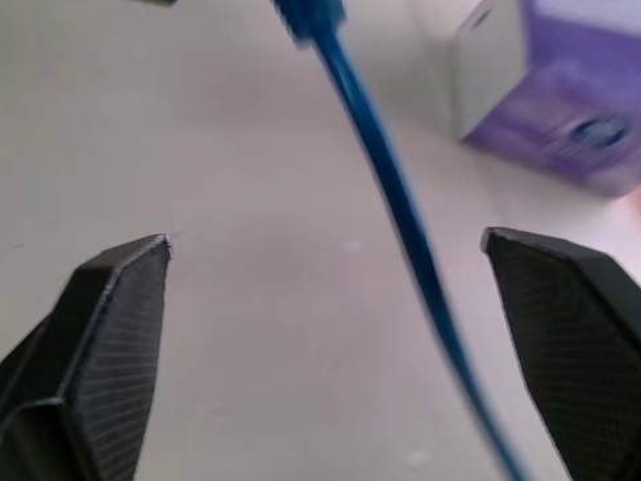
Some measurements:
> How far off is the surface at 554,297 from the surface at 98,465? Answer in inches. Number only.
2.7
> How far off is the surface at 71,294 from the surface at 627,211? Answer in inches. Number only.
14.2
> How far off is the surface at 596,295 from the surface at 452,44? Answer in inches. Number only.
12.9
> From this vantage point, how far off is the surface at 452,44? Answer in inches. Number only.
14.2
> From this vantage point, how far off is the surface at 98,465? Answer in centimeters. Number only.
6.3
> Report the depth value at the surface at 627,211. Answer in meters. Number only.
0.346
